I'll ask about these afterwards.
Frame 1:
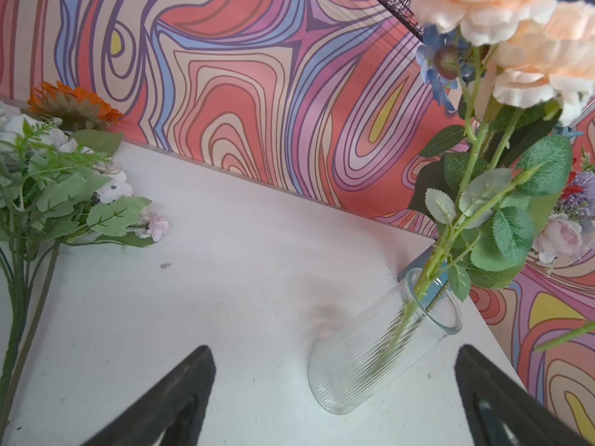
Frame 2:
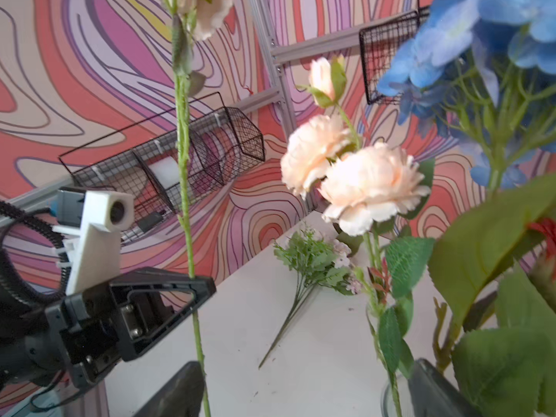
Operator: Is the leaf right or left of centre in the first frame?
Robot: left
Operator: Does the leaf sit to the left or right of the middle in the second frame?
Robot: right
